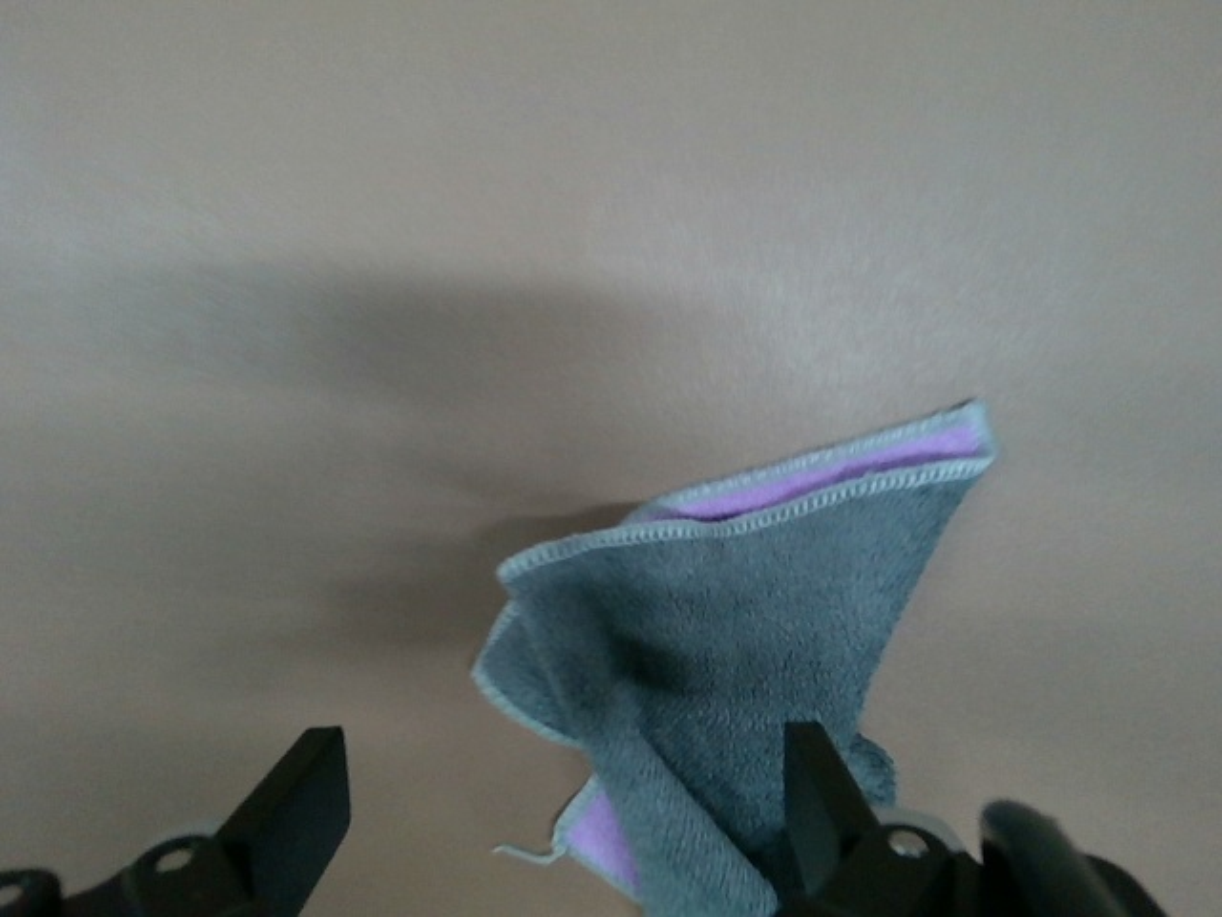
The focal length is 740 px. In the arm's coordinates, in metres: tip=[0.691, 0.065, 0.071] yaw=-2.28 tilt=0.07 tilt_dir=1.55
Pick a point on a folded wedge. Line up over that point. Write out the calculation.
Folded wedge: pixel (736, 658)
Going straight down, the gripper lands at: (587, 636)
Offset right in the image ≈ 0.043 m
Offset up in the image ≈ -0.007 m
Image right, in the arm's axes = (cos(yaw), sin(yaw)) = (cos(-2.28), sin(-2.28)) = (-0.651, -0.759)
Image up, in the arm's axes = (-sin(yaw), cos(yaw)) = (0.759, -0.651)
Move = offset right · image right + offset up · image up = 0.043 · (-0.651, -0.759) + (-0.007) · (0.759, -0.651) = (-0.033, -0.028) m
Goal = tip + move = (0.691, 0.065) + (-0.033, -0.028) = (0.658, 0.037) m
Distance to move = √((-0.033)² + (-0.028)²) = 0.043 m
Lined up before moving (within 0.02 m)? 0.043 ≥ 0.02, so no
